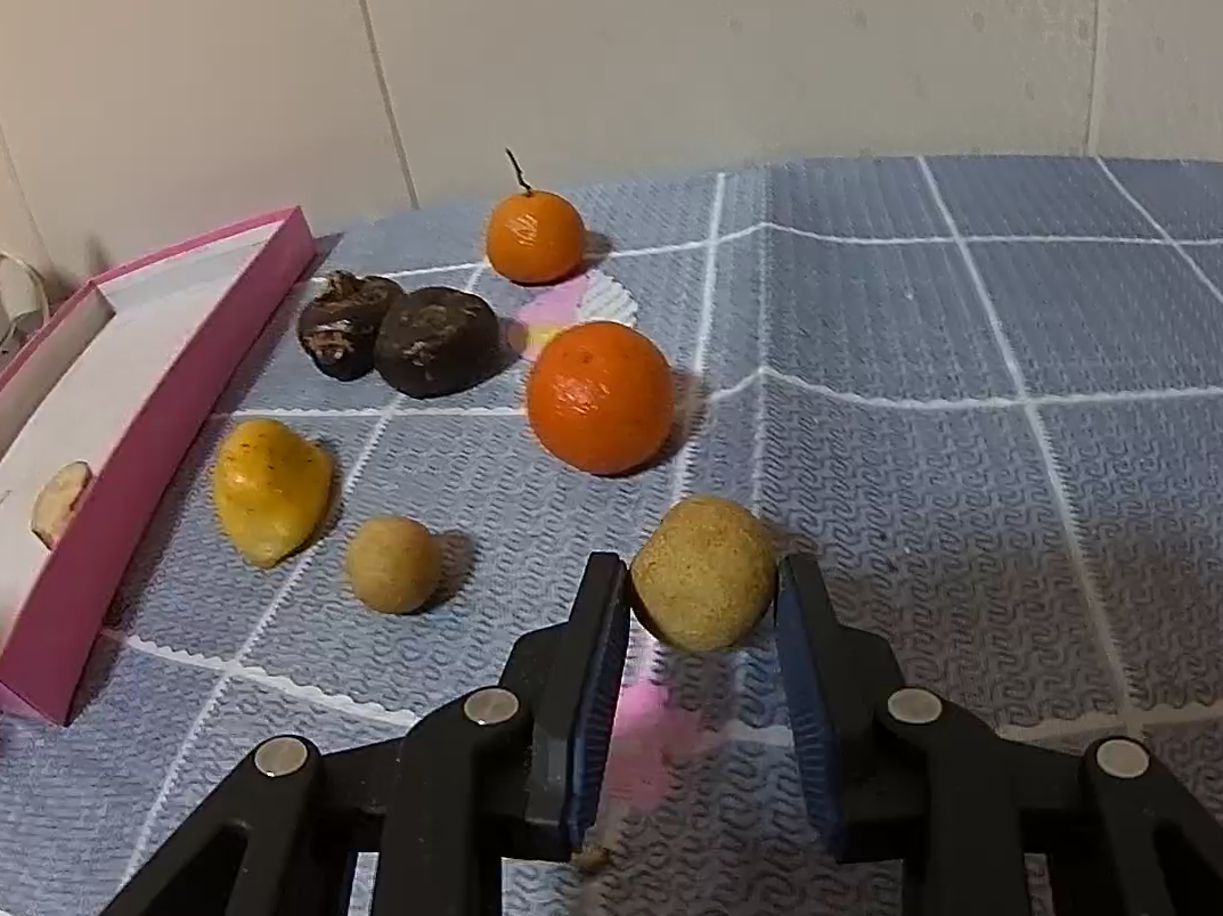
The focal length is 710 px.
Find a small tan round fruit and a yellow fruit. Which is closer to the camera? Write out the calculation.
Small tan round fruit: at (704, 564), depth ≈ 10.9 cm
Yellow fruit: at (274, 482), depth ≈ 16.8 cm
Depths: 10.9 < 16.8
Answer: small tan round fruit
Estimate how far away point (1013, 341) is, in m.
0.21
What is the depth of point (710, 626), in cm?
10.8
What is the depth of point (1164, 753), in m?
0.10
